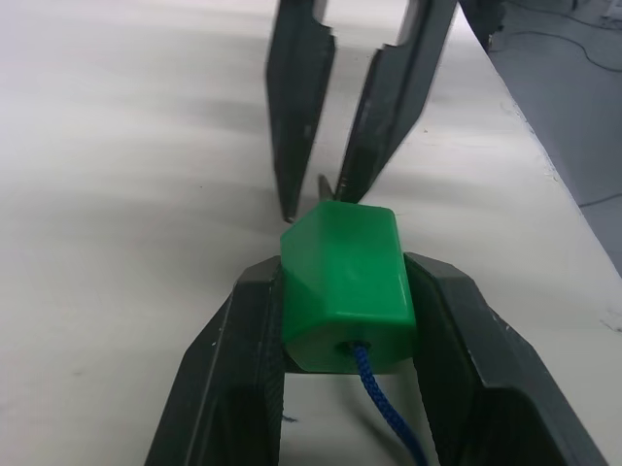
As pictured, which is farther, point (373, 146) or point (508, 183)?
point (508, 183)

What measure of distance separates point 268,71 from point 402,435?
8.9 centimetres

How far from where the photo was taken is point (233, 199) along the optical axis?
119 millimetres

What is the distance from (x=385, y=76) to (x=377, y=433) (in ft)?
0.267

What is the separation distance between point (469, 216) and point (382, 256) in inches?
2.36

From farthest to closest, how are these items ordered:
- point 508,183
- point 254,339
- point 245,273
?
point 508,183
point 245,273
point 254,339

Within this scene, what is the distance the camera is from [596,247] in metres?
0.126

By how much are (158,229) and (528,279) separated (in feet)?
0.363

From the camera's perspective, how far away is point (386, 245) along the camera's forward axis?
86 mm

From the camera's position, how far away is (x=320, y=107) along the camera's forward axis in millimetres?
95

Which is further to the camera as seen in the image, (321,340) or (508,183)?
(508,183)

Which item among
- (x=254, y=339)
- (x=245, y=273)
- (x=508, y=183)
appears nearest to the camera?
(x=254, y=339)

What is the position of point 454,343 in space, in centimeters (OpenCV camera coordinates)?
(2.4, 1.9, 6.5)

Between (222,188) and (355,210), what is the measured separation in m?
0.050

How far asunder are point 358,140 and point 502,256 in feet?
0.199

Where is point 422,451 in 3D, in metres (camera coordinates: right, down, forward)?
(0.023, 0.045, 0.078)

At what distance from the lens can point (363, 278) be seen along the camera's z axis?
79mm

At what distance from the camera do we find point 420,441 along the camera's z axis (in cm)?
8.2

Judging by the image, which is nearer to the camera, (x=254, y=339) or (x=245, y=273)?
(x=254, y=339)

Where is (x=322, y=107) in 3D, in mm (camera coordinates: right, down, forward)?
(3, -31, 96)

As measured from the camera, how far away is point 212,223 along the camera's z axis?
113 millimetres

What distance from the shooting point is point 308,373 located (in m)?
0.090

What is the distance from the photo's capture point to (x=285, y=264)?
9.2 cm
